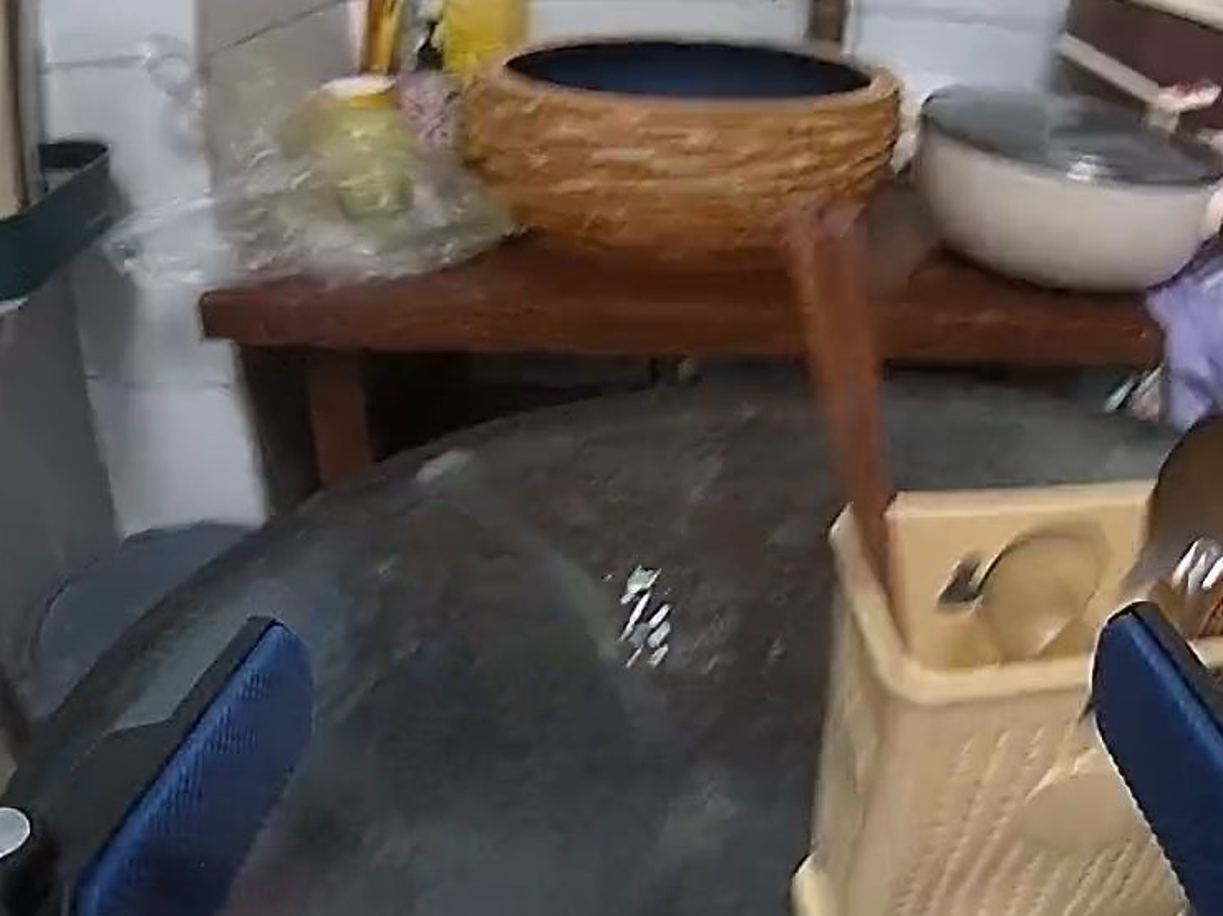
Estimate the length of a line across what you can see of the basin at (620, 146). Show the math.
Real size ≈ 35.9 cm
Edges: (469, 149), (892, 149)
Apparent size = 892 - 469 = 423 px
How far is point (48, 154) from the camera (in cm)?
70.4
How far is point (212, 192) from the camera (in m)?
0.769
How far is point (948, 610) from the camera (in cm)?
28.2
